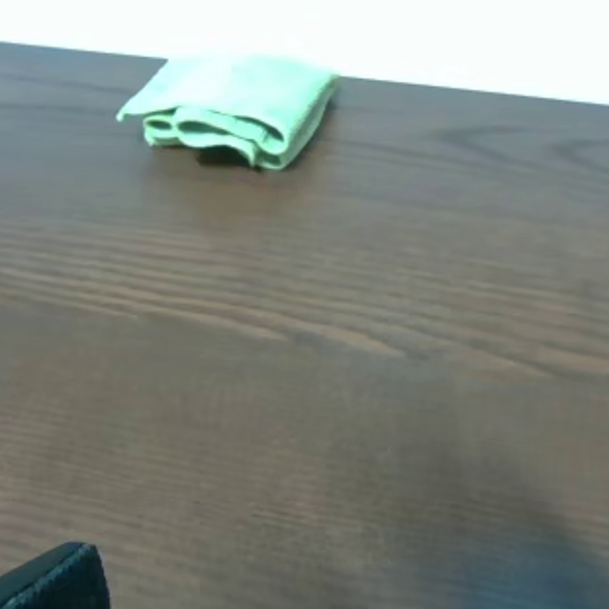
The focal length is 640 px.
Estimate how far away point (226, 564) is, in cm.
24.0
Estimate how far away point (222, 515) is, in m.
0.255
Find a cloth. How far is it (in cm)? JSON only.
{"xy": [241, 104], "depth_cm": 43.6}
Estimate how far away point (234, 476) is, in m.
0.268
